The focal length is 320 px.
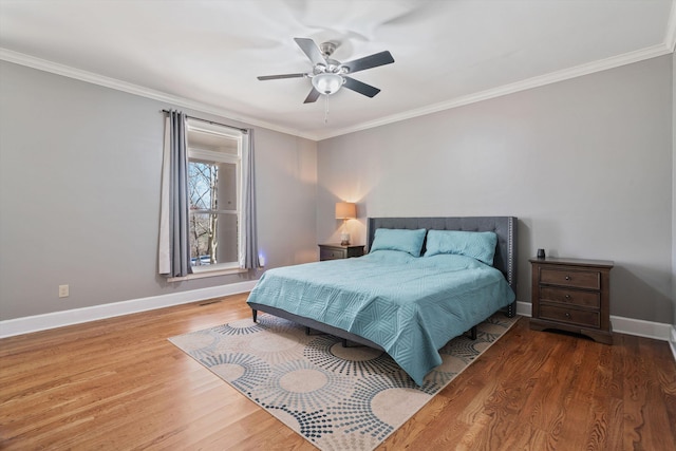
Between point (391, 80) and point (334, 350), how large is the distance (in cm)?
291

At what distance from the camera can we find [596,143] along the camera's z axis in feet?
10.6

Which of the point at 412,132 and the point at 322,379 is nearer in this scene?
the point at 322,379

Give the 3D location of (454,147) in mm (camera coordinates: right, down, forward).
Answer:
(1544, -1034, 4223)

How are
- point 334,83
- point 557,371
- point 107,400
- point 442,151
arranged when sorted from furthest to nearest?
point 442,151 > point 334,83 > point 557,371 > point 107,400

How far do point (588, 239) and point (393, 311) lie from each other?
2446mm

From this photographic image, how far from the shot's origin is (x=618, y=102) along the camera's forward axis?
3127 millimetres

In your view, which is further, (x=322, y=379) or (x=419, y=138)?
(x=419, y=138)

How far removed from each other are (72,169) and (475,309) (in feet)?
14.2

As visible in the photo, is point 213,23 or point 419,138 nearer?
point 213,23

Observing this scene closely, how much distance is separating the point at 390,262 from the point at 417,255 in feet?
1.20

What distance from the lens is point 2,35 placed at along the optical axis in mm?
2781

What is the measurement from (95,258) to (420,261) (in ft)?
12.2

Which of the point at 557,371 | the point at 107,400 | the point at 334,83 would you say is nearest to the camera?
the point at 107,400

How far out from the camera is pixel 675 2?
2316mm

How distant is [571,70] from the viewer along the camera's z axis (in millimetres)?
3324

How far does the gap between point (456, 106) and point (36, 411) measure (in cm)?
484

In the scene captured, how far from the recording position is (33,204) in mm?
3189

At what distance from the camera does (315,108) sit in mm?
4516

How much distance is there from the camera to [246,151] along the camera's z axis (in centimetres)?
493

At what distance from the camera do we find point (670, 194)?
9.41 ft

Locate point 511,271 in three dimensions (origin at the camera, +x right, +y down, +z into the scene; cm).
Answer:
(195, 52, 359)

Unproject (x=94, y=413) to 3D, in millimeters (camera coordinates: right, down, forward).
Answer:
(-1395, 1077, 1829)
